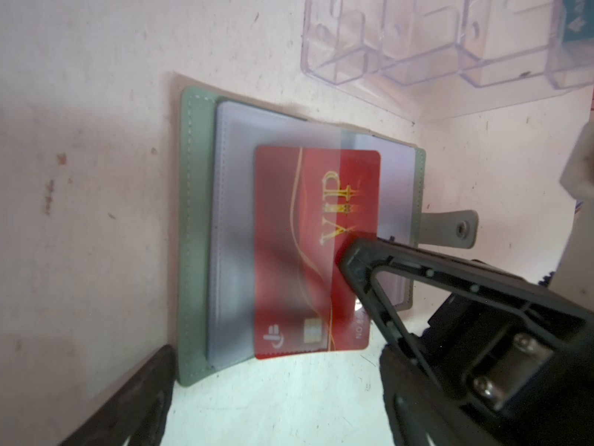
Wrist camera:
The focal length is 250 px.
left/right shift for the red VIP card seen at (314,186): 1.7 cm right.
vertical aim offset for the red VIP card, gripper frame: 5.0 cm up.
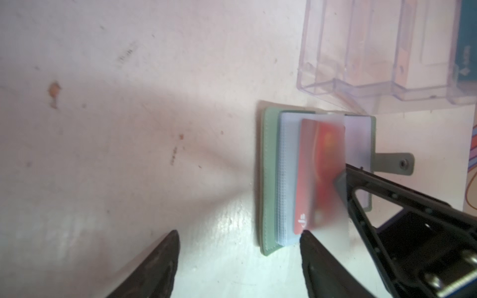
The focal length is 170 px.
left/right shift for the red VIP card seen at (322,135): 6.9 cm right.
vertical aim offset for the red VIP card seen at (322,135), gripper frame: 3.3 cm up.
